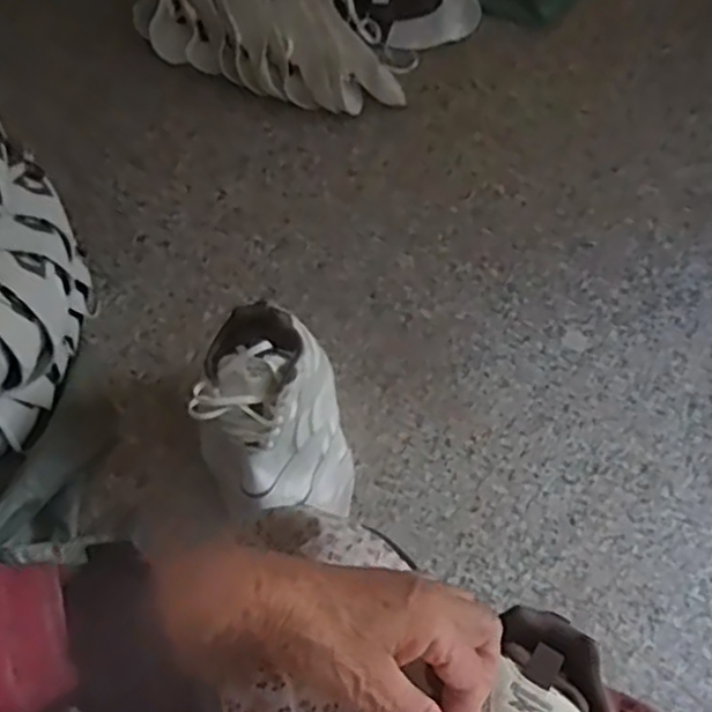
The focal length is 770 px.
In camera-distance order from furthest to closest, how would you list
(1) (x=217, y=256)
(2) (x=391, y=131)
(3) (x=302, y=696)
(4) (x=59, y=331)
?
(2) (x=391, y=131) > (1) (x=217, y=256) > (4) (x=59, y=331) > (3) (x=302, y=696)

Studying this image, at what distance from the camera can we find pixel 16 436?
2.992 ft

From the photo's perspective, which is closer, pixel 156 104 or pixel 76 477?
pixel 76 477

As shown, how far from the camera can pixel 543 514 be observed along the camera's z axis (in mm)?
886

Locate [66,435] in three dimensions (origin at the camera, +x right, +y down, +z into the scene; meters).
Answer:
(-0.340, 0.095, 0.913)

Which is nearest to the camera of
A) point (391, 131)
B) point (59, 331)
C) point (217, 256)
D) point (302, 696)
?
point (302, 696)

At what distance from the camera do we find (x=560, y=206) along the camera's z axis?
1.122 m

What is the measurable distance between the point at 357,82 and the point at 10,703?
105.4 centimetres

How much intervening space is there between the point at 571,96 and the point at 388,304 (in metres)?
0.494

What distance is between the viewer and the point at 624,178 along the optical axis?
1.145 metres

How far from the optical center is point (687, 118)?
1212 millimetres

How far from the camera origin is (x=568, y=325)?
101.5 centimetres

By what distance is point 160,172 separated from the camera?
115.9 cm

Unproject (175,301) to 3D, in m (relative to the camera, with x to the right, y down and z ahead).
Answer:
(-0.240, -0.071, 1.039)

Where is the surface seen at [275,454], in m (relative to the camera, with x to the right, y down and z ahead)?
(-0.086, 0.107, 0.823)

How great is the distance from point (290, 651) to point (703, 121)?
1.169 meters

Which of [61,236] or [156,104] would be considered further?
[156,104]

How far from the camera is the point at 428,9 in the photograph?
127.2 cm

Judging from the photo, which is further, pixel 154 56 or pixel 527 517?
pixel 154 56

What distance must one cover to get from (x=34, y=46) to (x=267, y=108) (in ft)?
1.373

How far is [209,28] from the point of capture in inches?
48.09

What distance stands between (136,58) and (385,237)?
519 millimetres

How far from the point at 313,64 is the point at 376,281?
0.358m
